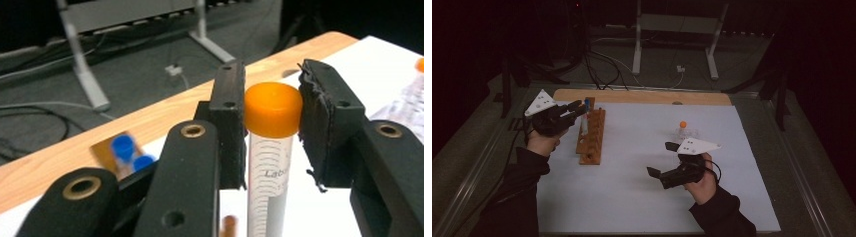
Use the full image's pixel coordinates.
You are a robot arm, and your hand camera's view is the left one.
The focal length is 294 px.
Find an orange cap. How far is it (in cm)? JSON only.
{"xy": [270, 110], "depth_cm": 8.6}
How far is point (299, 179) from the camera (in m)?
0.35
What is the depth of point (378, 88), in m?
0.51
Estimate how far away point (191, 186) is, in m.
0.05
